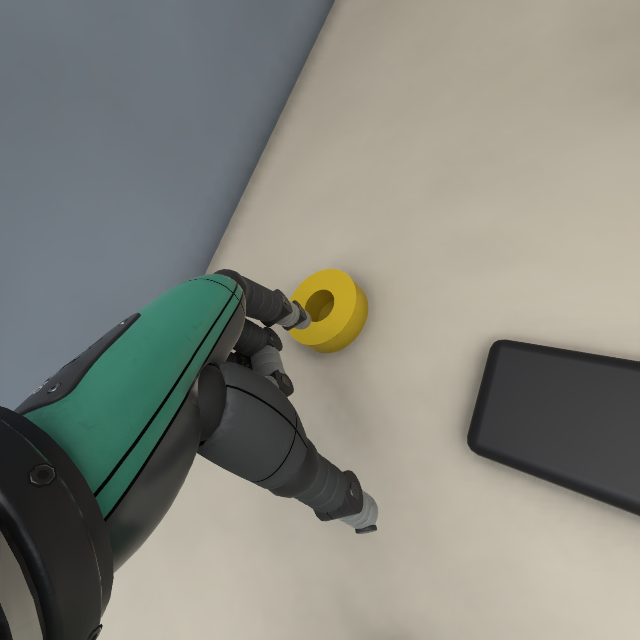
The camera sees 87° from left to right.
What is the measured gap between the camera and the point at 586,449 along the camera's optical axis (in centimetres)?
15.8

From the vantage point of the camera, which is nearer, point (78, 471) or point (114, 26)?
point (78, 471)

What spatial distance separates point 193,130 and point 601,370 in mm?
458

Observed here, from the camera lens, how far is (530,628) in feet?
0.518

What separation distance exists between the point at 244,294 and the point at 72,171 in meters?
0.305

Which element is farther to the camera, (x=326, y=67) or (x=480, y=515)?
(x=326, y=67)

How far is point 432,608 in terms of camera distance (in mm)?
181

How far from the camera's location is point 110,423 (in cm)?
7.0

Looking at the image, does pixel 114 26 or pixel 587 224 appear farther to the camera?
pixel 114 26

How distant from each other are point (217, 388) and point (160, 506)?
3.1 centimetres

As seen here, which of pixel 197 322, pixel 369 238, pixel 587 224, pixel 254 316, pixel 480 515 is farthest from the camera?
pixel 369 238

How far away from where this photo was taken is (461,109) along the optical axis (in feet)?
1.009

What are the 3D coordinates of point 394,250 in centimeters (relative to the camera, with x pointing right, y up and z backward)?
(6.4, 6.0, -28.8)

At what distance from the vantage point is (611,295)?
19.1cm

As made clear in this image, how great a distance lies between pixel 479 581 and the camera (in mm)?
174

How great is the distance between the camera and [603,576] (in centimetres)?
15.2

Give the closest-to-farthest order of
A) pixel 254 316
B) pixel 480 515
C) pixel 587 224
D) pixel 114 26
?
pixel 254 316, pixel 480 515, pixel 587 224, pixel 114 26

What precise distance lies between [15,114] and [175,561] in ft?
1.342

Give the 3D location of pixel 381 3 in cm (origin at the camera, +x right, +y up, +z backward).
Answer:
(8.5, 44.0, -46.5)

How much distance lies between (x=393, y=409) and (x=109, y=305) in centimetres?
32.0

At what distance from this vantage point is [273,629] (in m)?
0.222

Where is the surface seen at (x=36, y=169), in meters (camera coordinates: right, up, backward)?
(-0.257, 0.136, -0.303)

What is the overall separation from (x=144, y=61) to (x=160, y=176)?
114 mm
